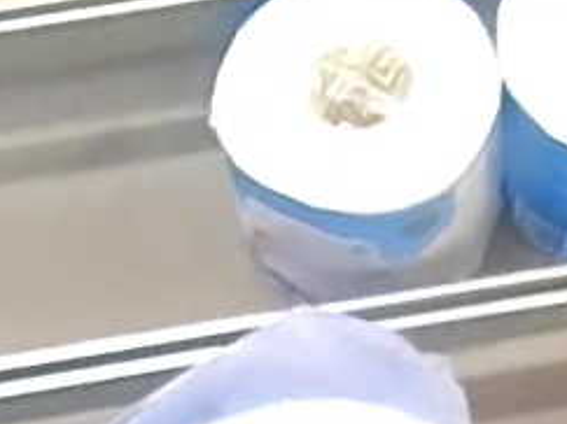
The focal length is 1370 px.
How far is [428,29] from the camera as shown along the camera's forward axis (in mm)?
550

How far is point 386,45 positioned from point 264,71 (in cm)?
5.0

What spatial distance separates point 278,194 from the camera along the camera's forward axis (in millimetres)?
532

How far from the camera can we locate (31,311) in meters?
0.621

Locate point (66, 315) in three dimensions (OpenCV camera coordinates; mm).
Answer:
(-96, 46, 619)

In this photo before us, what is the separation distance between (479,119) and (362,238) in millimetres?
65

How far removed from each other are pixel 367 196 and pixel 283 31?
0.080 metres

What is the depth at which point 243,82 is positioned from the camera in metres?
0.545

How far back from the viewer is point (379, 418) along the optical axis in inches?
13.86

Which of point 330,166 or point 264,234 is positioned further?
point 264,234

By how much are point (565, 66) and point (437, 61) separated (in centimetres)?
5.1

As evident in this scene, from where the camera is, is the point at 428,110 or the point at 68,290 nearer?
the point at 428,110

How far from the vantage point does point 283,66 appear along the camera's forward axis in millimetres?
544

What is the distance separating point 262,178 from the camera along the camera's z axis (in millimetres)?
531

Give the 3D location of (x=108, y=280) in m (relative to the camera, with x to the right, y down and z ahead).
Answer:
(-0.079, 0.031, 0.627)

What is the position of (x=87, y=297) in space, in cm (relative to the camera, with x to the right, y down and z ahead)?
(-8.7, 3.8, 62.3)

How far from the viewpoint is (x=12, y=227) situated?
64.2 cm

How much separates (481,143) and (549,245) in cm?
9.6

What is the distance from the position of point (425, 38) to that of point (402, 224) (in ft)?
0.258

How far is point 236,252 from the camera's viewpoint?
2.054 ft
